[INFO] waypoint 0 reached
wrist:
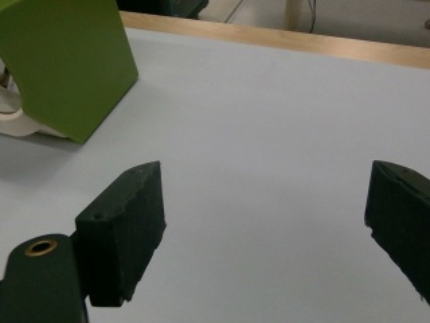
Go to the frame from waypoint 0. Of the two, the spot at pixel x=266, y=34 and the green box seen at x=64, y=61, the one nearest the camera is the green box seen at x=64, y=61.
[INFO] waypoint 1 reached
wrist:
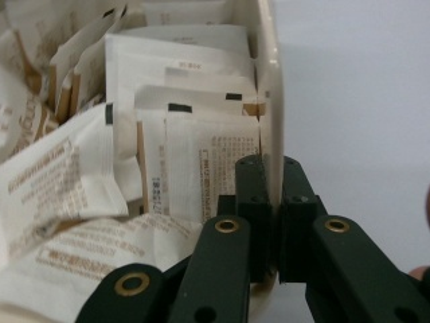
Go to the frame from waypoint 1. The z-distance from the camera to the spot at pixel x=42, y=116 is 15 centimeters.
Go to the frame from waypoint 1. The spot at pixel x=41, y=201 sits 10 centimeters from the camera.
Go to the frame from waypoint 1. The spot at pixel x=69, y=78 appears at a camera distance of 15 centimeters.
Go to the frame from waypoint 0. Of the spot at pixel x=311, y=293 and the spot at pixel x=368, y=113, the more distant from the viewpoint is the spot at pixel x=368, y=113.
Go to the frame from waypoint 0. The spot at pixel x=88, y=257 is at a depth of 7 centimeters.
